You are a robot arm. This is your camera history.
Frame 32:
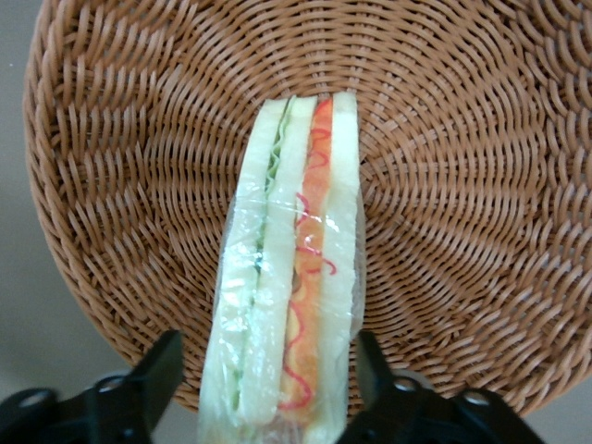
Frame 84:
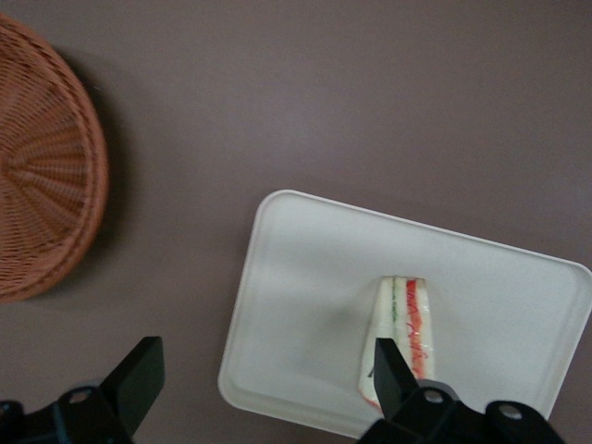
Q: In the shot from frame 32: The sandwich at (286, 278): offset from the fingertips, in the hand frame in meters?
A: 0.008 right, 0.039 up, 0.030 back
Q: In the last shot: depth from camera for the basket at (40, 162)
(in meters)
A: 0.385
